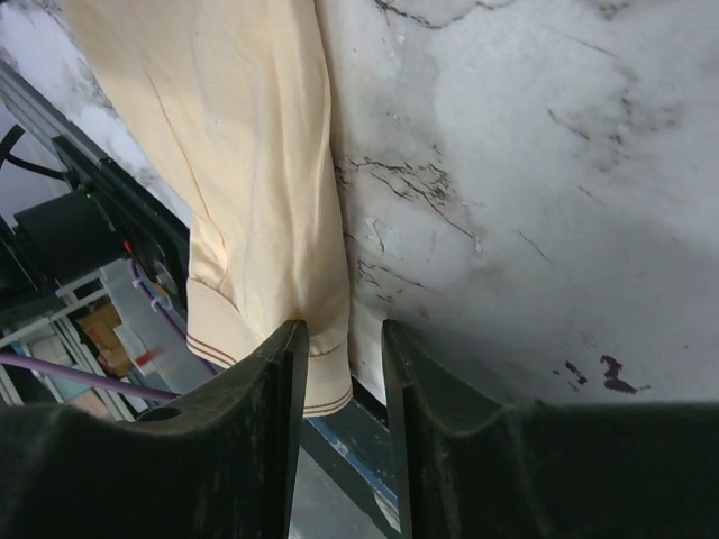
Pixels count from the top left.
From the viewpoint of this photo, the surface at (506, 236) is 9.7 cm away.
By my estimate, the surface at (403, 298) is 13.7 cm from the camera.
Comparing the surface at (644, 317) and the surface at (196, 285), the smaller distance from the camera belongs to the surface at (644, 317).
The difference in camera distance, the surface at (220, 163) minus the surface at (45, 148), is -32.5 cm.
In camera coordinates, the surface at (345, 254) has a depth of 14.2 cm.
